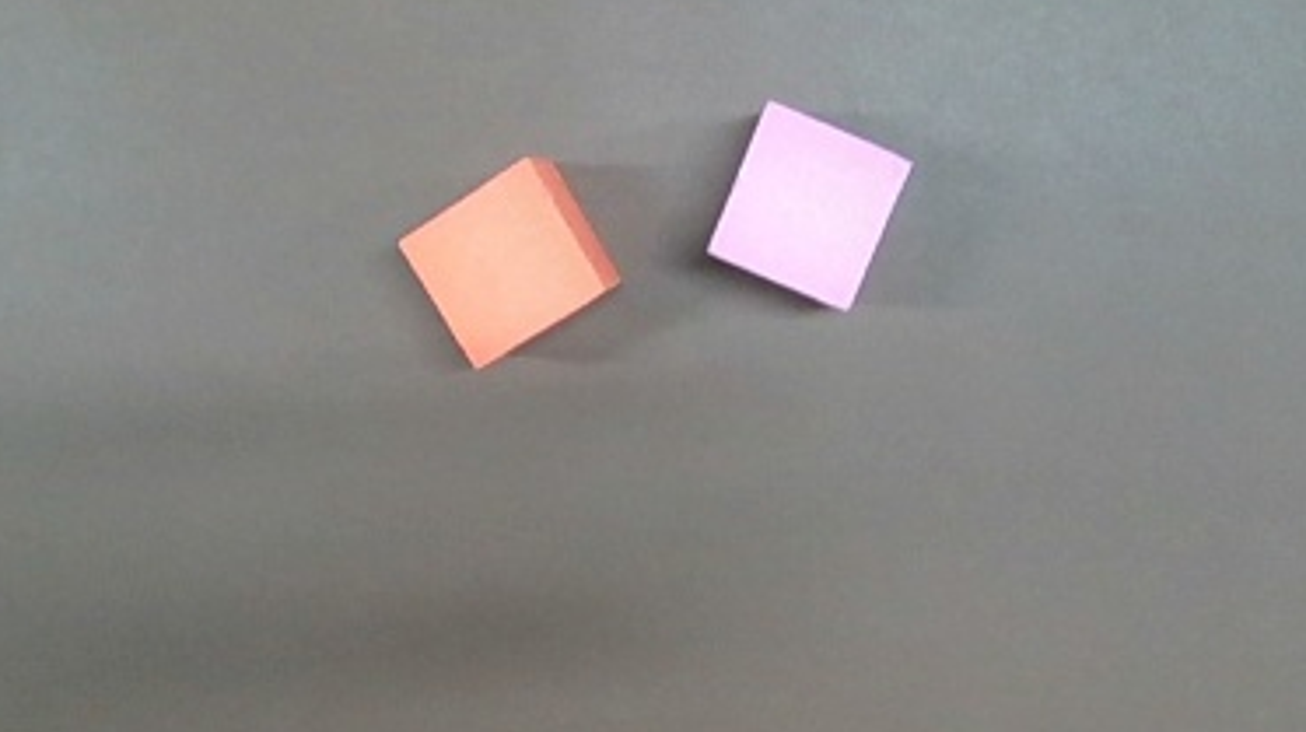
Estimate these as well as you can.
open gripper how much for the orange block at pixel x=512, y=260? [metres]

Around 0.069 m

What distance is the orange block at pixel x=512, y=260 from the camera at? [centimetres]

Around 52.7 cm

